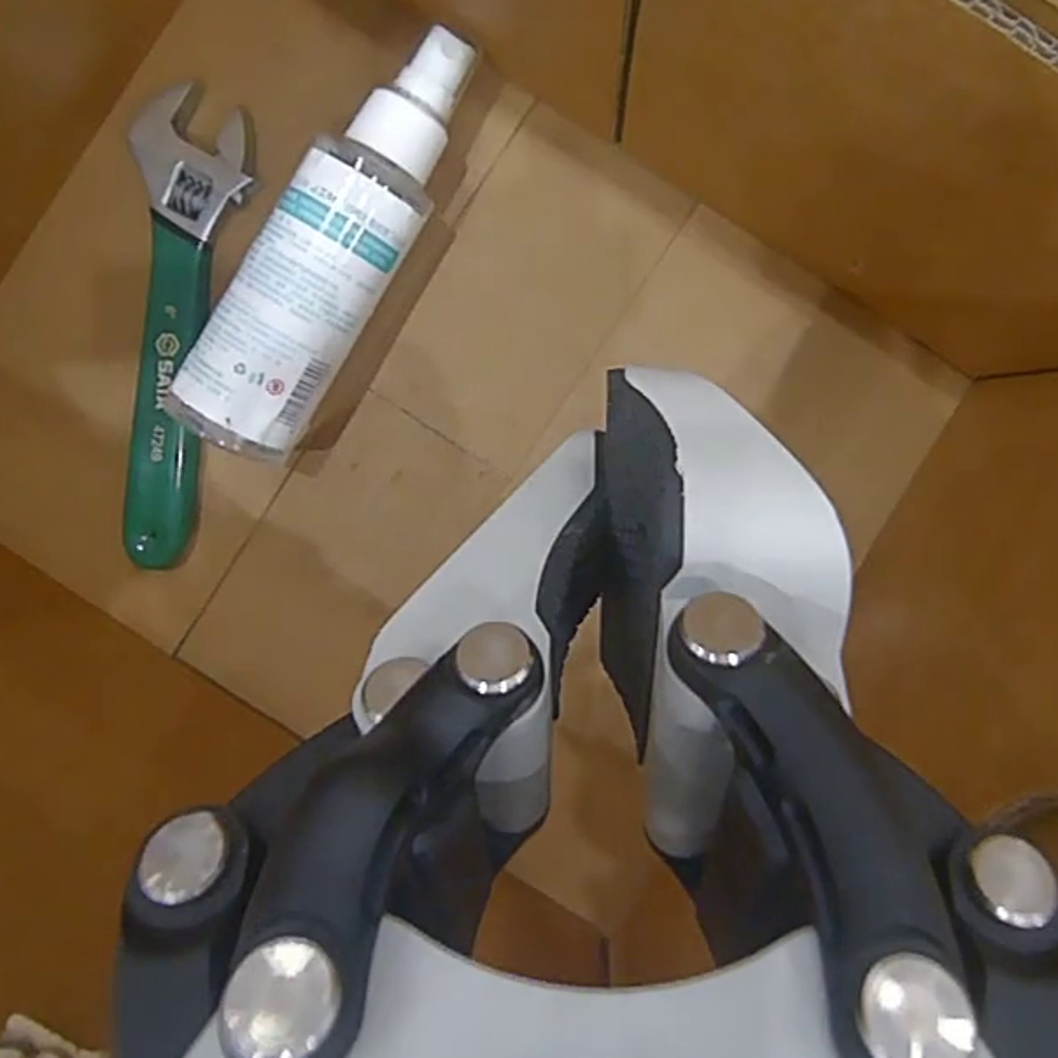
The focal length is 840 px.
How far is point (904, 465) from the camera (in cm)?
27.6
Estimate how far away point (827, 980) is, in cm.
6.1
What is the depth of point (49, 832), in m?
0.187
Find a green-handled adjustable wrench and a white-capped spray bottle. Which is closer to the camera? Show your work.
Green-handled adjustable wrench: at (193, 181), depth ≈ 26.5 cm
White-capped spray bottle: at (340, 226), depth ≈ 23.7 cm
Comparison: 23.7 < 26.5
Closer: white-capped spray bottle
